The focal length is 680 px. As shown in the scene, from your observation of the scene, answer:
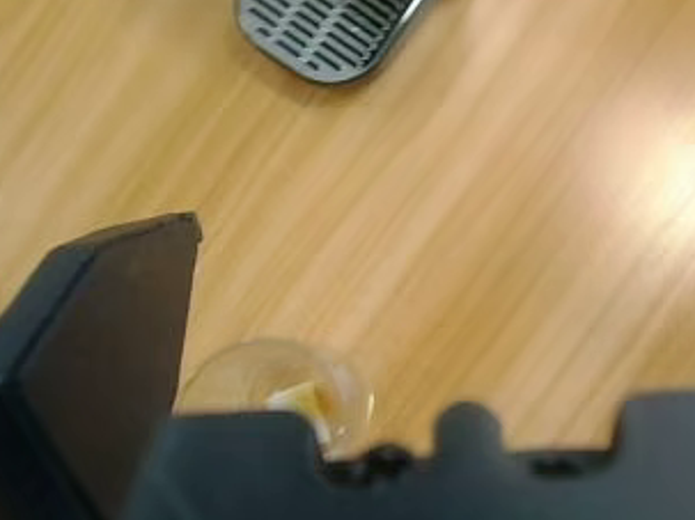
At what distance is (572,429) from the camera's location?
13.25 inches

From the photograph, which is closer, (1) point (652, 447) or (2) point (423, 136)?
(1) point (652, 447)

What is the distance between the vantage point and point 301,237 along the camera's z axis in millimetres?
370

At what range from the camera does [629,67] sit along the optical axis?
1.132 ft

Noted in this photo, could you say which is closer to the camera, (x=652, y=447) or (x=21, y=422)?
(x=652, y=447)

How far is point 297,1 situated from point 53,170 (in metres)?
0.16

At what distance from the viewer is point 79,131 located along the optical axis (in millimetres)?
396

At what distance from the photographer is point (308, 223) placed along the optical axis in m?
0.37

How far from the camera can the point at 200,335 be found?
376mm

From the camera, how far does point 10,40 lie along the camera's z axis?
40.7 centimetres

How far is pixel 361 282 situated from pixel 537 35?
6.43 inches

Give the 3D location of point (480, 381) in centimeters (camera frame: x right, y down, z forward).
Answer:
(6.9, 6.3, 34.7)

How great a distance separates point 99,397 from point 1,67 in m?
0.37

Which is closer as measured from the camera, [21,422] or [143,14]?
[21,422]

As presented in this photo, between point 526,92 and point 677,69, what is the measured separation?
8.2cm

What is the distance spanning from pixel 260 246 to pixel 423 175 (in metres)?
0.09

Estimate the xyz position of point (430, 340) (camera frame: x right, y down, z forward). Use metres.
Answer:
(0.043, 0.042, 0.353)

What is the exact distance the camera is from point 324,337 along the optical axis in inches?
14.30

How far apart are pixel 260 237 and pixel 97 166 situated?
0.318 feet

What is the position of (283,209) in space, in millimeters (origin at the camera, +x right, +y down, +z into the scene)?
(-33, -27, 373)

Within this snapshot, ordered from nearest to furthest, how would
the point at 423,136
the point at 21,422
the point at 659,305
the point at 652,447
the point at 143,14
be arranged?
the point at 652,447 < the point at 21,422 < the point at 659,305 < the point at 423,136 < the point at 143,14

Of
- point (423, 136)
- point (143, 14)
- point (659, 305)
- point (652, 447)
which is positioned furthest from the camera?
point (143, 14)

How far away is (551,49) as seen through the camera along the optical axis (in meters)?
0.35
